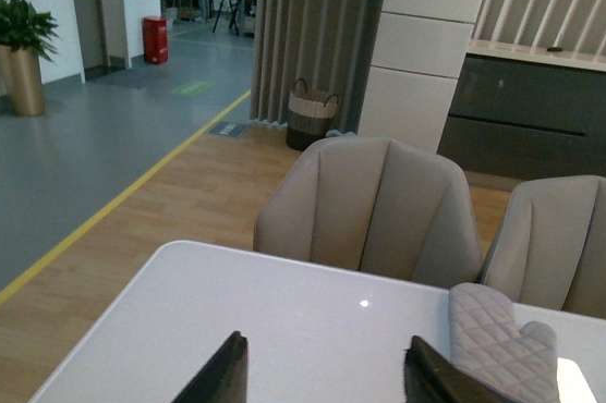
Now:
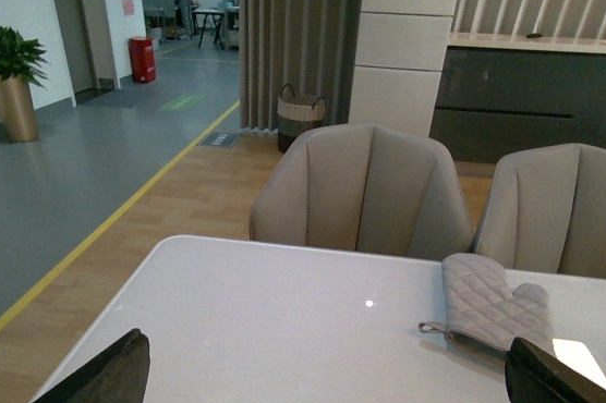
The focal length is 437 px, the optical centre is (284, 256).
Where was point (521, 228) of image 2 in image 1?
[531, 257]
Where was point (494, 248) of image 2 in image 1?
[502, 277]
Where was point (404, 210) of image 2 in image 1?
[413, 230]
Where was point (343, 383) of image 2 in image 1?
out of view
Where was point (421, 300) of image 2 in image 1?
[425, 330]
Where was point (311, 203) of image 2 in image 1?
[318, 214]
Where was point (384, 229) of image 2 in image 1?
[390, 246]
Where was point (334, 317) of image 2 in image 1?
[335, 343]
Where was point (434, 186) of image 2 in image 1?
[446, 208]
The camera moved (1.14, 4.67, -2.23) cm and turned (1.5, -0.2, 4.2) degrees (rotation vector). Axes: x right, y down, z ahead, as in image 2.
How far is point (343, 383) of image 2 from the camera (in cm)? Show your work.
In image 1: out of view, so can't triangulate
Estimated depth: about 54.7 cm
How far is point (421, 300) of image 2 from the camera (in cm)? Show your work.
In image 1: (425, 330)
Lens distortion: small
With the camera's turn undone = (425, 330) rotated by (-1.5, 0.2, -4.2) degrees = (433, 331)
Parallax in y = 331 - 300 = 31 px
Pixels from centre = 331 - 256 = 75 px
Depth = (focal length * move down - pixels from centre * move ahead) / parallax = (437 * 4.67 - 75 * (-2.23)) / 31 = (2040.79 - (-167.25)) / 31 = 2208.04 / 31 = 71.2 cm
